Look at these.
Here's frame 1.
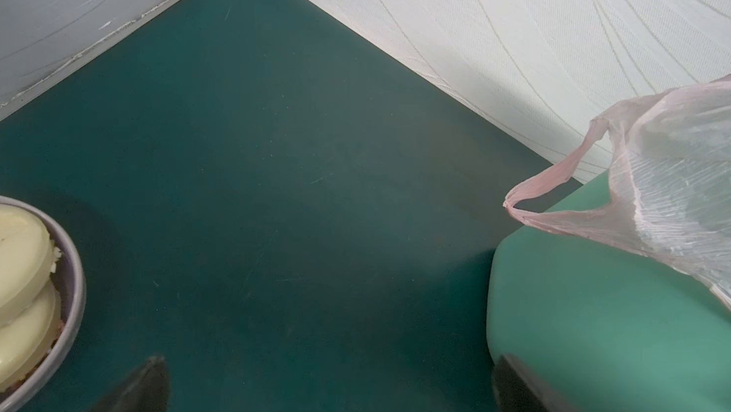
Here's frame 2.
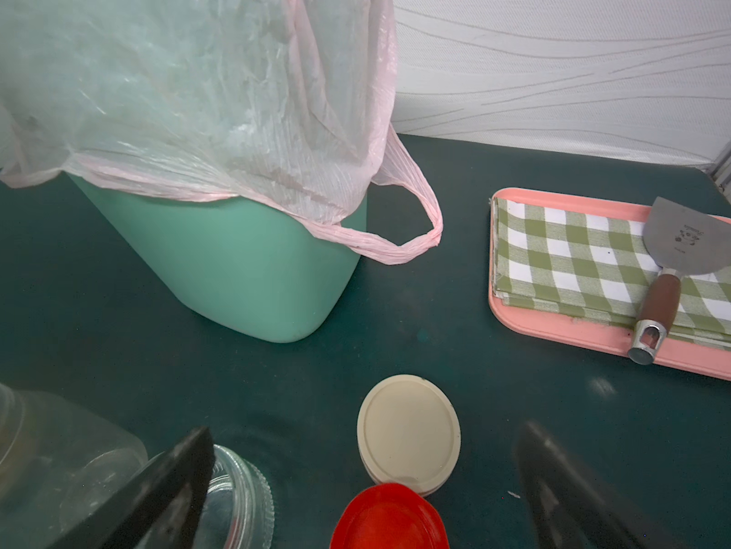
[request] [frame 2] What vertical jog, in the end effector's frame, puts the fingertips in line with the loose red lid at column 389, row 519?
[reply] 142 millimetres down
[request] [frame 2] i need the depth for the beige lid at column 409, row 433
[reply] approximately 240 millimetres
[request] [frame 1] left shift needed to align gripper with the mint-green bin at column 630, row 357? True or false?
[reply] false
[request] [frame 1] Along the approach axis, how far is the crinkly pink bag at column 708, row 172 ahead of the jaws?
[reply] approximately 117 millimetres
